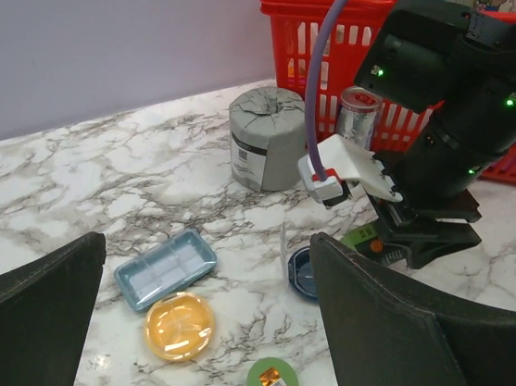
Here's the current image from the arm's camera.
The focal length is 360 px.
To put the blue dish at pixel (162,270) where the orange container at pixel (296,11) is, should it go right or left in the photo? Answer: Right
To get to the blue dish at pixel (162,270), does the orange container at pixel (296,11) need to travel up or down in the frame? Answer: Down
